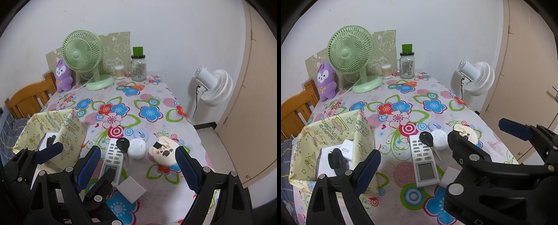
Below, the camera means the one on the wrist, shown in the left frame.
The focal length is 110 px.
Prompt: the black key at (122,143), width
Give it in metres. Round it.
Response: 0.03 metres

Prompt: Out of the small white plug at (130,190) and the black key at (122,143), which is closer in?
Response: the small white plug

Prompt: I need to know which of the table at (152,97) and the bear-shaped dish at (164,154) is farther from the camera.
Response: the table

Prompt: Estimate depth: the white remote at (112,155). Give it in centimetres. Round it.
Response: 23 centimetres

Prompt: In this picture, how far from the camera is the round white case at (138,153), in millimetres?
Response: 234 millimetres

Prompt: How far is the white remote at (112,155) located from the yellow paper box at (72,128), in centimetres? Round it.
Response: 12 centimetres

